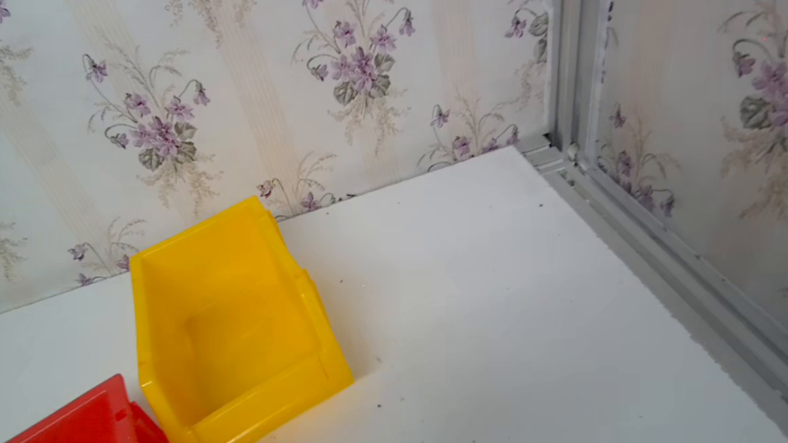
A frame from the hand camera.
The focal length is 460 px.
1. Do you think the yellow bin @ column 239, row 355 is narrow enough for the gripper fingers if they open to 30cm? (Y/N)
Y
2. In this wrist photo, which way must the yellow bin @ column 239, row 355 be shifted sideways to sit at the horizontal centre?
right
